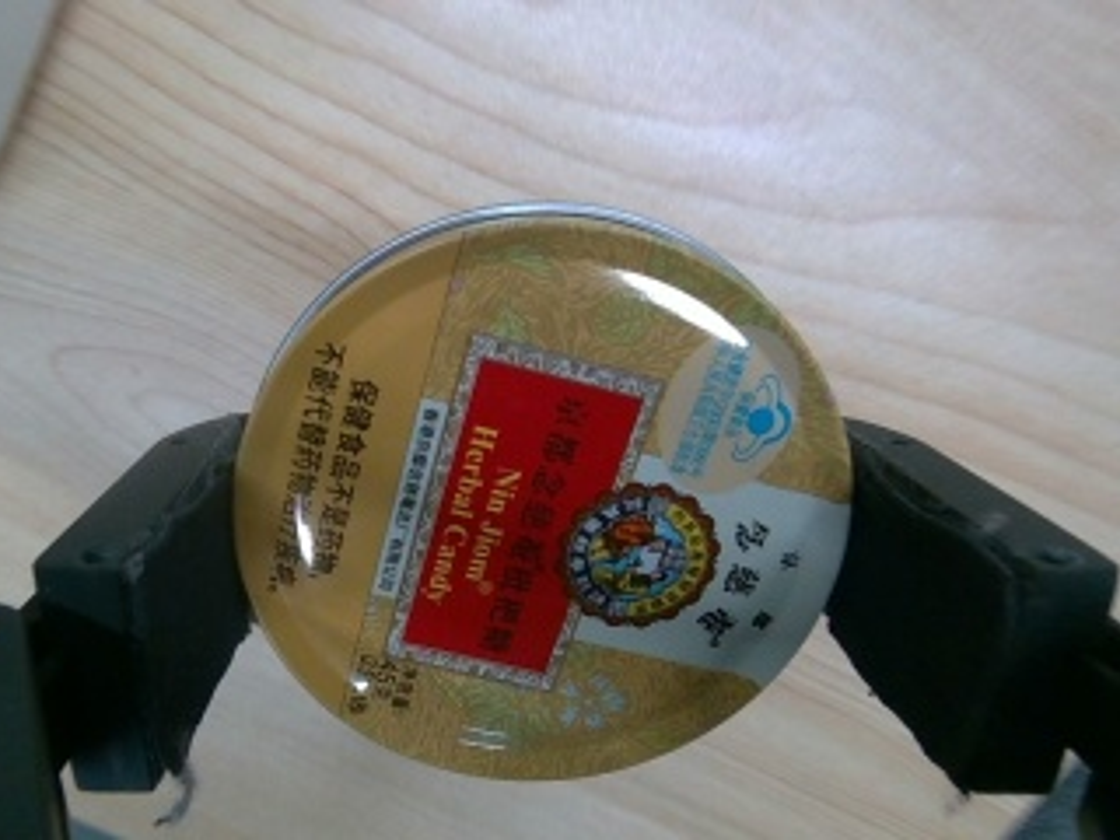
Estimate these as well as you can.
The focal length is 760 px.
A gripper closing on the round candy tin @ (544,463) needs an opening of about 6.9 cm.
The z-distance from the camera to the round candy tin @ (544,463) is 8.3 cm.
